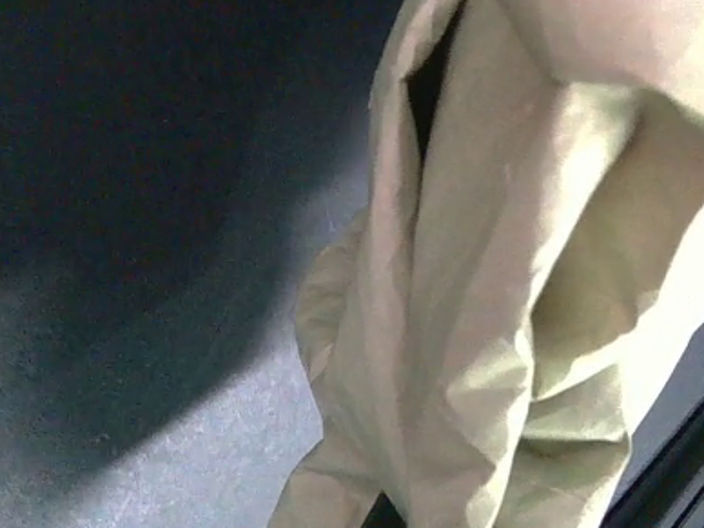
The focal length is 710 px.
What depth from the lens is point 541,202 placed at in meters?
0.061

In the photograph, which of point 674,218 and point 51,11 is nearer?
point 674,218

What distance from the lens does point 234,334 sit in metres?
0.150

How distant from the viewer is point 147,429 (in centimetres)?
14.3

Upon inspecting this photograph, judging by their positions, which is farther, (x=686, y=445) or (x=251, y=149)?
(x=686, y=445)

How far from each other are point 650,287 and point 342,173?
98mm

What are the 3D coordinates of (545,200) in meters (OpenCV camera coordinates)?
(0.017, -0.006, 0.061)

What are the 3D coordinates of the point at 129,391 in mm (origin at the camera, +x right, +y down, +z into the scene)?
(-42, 24, 139)

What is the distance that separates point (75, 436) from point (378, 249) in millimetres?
83

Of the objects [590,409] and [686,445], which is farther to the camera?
[686,445]

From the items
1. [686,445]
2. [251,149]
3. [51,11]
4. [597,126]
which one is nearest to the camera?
[597,126]

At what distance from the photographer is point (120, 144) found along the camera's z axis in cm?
12.8

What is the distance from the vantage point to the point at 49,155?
12.1cm

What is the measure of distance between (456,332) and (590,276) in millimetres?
16

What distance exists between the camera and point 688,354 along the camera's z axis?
11.86 inches

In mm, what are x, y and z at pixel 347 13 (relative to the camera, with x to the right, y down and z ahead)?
(-1, -53, 150)

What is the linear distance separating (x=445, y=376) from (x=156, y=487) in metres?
0.099

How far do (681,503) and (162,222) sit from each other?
11.86 inches

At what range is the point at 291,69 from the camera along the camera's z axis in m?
0.145

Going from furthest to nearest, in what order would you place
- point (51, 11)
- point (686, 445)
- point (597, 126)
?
1. point (686, 445)
2. point (51, 11)
3. point (597, 126)

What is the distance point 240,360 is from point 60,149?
0.055 m

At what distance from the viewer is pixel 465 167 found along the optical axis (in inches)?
2.69

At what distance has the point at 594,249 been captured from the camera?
7.0cm
